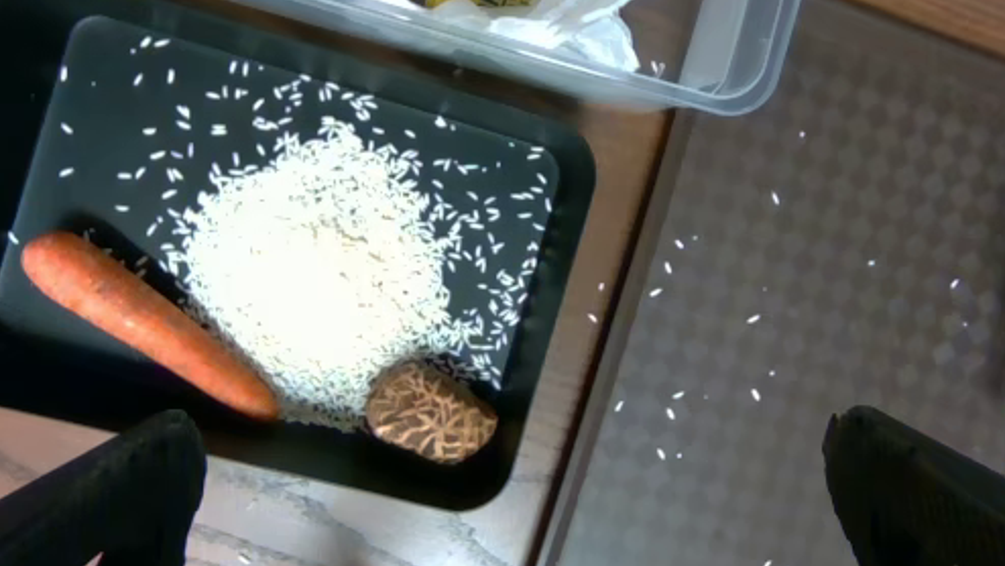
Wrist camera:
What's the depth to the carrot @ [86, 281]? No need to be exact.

~30 cm

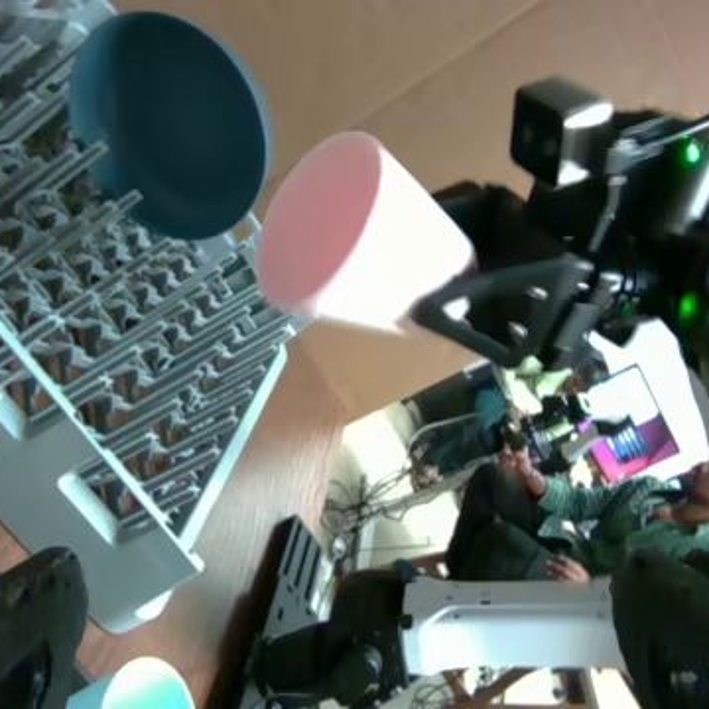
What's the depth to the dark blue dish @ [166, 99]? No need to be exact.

~59 cm

